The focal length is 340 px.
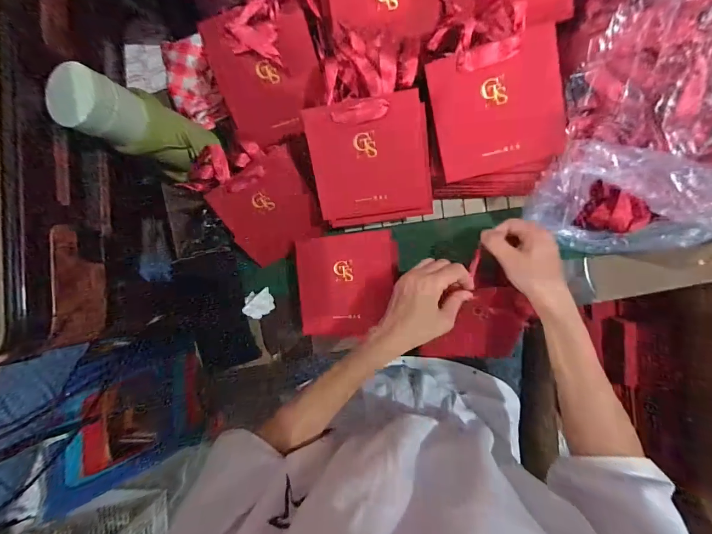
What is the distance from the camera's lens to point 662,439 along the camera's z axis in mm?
679

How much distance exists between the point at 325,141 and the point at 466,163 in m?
0.176

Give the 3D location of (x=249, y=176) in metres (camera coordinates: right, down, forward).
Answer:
(-0.146, -0.125, 0.466)

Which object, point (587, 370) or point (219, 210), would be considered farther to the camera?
point (219, 210)

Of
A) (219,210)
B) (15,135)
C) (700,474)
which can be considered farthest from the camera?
(700,474)

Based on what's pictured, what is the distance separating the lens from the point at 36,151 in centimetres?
36.2

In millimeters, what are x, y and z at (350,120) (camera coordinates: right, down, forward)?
(-6, -174, 402)

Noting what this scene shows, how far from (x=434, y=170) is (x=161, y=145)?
1.169ft

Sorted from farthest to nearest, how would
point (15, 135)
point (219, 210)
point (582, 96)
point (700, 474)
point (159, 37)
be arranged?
1. point (700, 474)
2. point (159, 37)
3. point (219, 210)
4. point (582, 96)
5. point (15, 135)

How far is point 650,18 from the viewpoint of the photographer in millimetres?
348

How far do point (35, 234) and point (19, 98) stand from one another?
0.142 metres

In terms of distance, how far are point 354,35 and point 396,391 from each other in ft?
1.649

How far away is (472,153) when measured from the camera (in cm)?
41.2

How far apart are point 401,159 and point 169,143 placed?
0.309 metres

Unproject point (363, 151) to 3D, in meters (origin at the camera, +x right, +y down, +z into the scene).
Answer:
(0.010, -0.143, 0.417)

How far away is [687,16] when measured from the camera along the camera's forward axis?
0.335 meters

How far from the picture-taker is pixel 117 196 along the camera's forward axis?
462 mm

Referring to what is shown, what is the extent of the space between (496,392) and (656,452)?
43.4 cm

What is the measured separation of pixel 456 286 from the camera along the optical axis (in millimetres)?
400

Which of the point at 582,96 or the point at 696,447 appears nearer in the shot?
the point at 582,96

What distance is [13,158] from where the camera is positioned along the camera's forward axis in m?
0.343

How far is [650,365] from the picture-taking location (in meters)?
0.703
